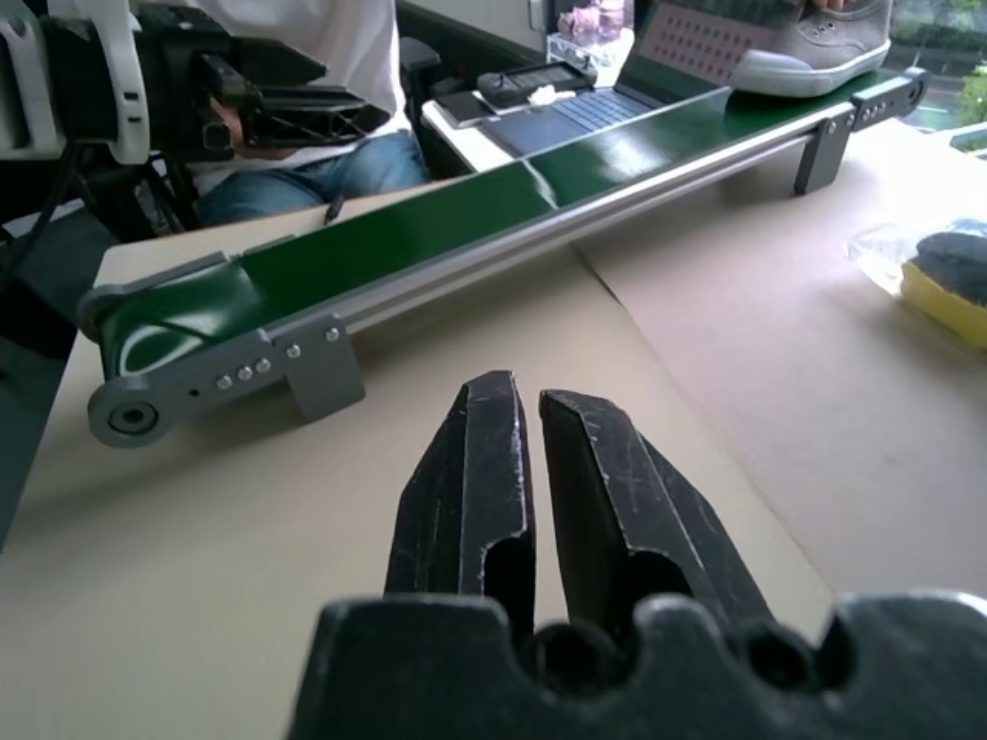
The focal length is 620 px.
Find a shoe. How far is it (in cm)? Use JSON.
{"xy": [830, 47], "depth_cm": 47.4}
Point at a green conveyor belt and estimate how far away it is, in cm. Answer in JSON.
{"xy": [179, 316], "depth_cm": 31.7}
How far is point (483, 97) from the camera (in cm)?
96.0
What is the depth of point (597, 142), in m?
0.454
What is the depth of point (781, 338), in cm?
39.0
